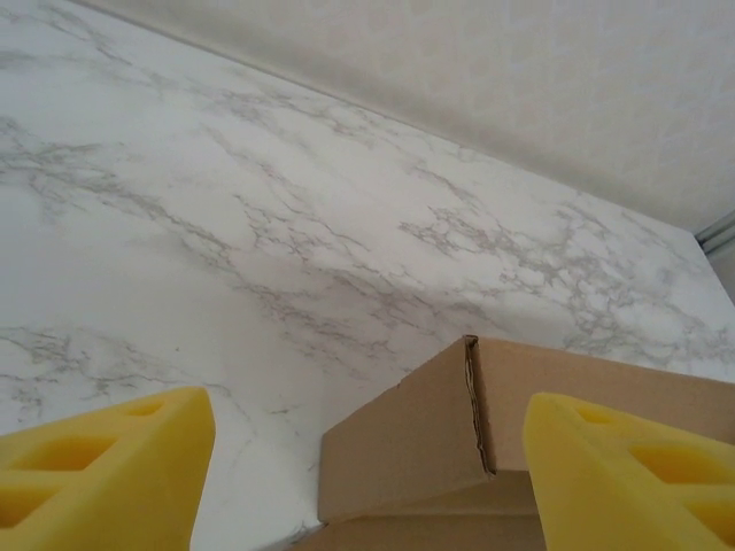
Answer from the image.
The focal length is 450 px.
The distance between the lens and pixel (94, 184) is 32 centimetres.
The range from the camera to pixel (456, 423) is 17 centimetres.
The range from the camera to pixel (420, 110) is 55 centimetres.
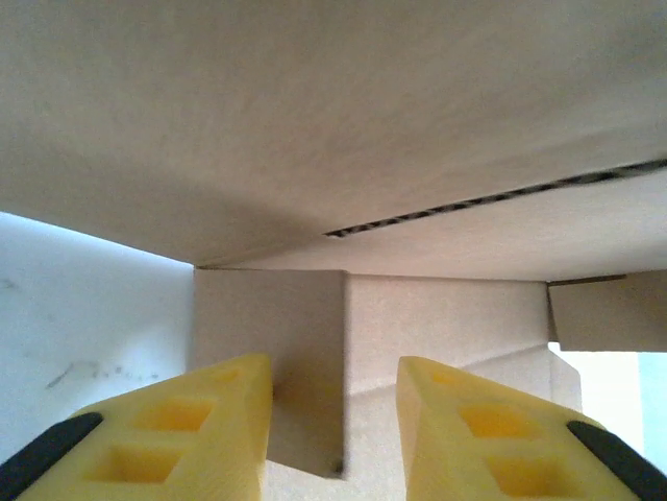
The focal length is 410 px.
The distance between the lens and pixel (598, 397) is 40 centimetres.
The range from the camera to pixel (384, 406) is 17 centimetres.
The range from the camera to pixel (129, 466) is 6 centimetres.
